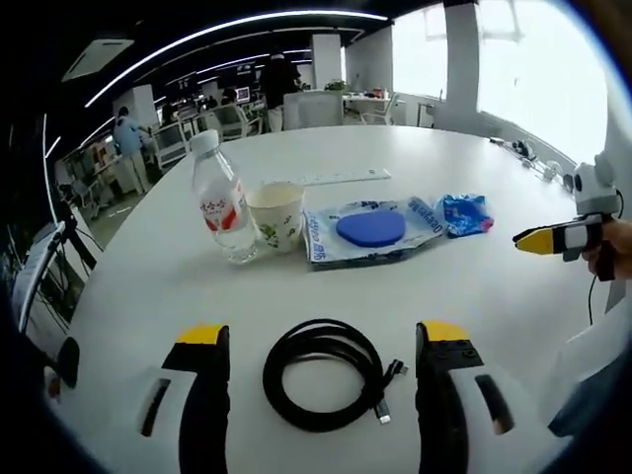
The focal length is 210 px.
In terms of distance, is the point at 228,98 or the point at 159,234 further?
the point at 228,98

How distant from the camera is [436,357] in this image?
0.068 meters

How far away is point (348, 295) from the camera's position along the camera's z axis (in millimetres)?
230

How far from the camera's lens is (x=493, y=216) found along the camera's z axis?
1.076 ft

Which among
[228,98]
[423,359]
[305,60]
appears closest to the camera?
[423,359]

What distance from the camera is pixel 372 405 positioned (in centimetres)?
12.6

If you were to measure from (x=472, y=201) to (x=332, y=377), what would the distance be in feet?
1.222

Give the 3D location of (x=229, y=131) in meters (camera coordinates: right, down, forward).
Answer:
(-1.249, -1.381, 2.346)

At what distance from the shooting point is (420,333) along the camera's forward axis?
0.093 meters

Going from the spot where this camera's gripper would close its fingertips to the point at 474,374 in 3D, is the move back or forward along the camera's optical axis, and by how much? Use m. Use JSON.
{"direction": "back", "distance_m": 0.074}

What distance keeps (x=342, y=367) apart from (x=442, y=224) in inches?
9.50

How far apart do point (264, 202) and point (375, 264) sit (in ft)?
0.535

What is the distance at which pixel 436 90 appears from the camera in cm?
229.8

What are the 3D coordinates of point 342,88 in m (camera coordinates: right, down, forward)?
(0.329, -2.531, 2.948)

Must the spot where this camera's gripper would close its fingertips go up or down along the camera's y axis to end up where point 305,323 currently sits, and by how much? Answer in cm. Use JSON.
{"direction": "down", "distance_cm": 4.0}

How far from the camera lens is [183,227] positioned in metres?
0.351

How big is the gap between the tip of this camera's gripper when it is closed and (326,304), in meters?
0.102

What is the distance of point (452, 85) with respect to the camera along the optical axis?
6.125 ft

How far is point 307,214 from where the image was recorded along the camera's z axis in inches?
12.01

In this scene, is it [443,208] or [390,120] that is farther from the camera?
[390,120]

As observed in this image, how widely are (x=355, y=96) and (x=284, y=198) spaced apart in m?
3.527

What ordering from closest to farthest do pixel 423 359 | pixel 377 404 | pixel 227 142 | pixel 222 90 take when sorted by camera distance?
pixel 423 359 → pixel 377 404 → pixel 227 142 → pixel 222 90

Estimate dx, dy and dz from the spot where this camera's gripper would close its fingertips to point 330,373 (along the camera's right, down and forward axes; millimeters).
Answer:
(9, 78, 39)

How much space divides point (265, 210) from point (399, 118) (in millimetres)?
3307

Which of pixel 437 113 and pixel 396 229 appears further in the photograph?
pixel 437 113

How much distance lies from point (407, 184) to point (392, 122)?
2.645 metres

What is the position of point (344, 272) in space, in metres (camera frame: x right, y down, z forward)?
(0.026, 0.046, 0.257)
